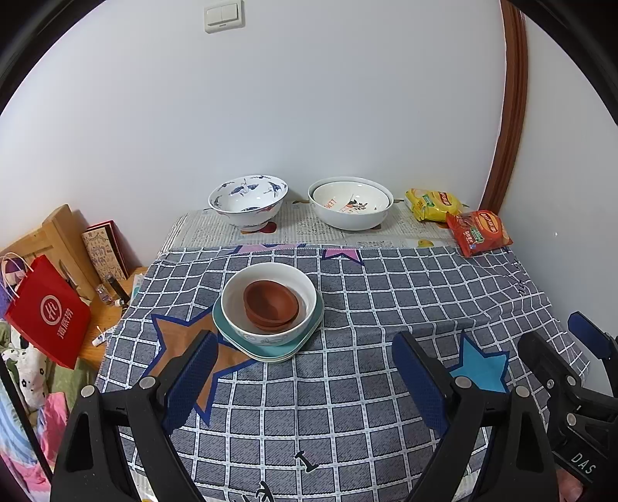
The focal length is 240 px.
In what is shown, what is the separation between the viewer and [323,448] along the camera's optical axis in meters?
0.219

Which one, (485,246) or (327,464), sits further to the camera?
(485,246)

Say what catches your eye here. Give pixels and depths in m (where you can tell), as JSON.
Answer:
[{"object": "large white bowl", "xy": [350, 208]}, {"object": "blue-and-white bowl", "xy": [248, 203], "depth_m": 0.571}, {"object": "red paper bag", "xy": [48, 309]}]

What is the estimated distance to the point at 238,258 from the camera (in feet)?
1.421

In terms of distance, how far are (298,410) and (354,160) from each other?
56.5 centimetres

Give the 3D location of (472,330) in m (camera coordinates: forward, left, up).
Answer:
(0.320, -0.282, -0.104)

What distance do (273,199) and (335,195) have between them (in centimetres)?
15.9

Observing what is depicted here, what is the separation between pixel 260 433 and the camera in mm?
231

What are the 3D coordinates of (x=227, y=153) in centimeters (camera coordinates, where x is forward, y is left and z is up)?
(52.5, 19.4, 28.7)

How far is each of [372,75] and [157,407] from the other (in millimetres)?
649

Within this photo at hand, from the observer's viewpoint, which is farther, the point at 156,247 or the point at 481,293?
the point at 156,247

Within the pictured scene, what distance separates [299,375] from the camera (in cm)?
28.8

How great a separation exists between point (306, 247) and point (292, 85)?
381mm

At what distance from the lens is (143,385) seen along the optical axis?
0.214ft

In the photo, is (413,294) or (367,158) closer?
(413,294)

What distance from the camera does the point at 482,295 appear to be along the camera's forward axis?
372 mm

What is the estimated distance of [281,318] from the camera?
311 millimetres

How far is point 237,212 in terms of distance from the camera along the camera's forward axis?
1.440 ft
